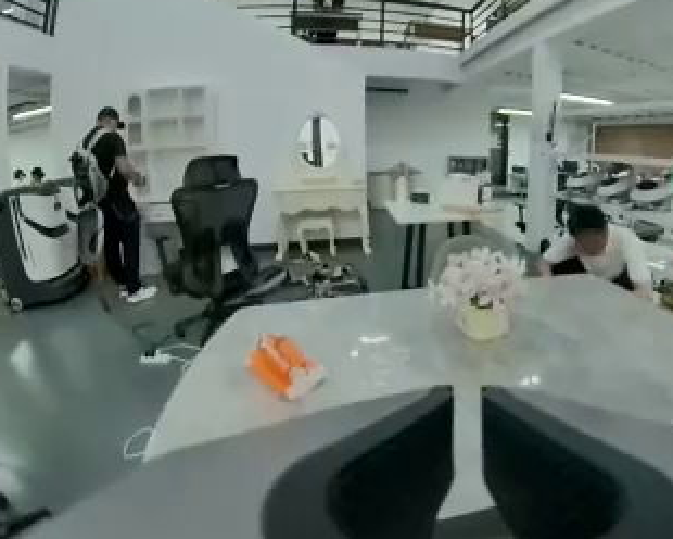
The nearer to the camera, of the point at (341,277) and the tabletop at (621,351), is the tabletop at (621,351).
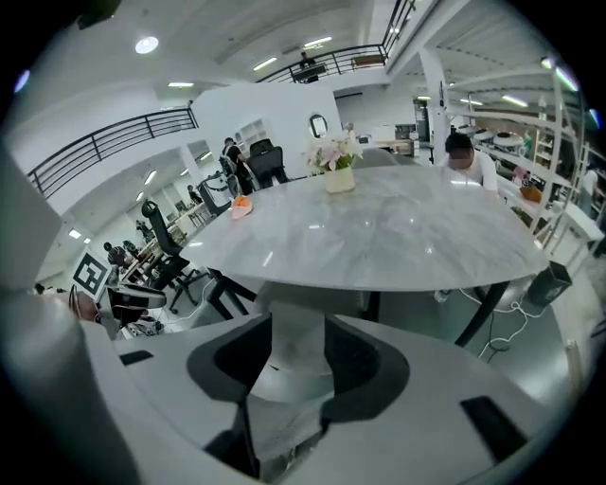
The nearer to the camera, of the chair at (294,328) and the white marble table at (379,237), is the white marble table.
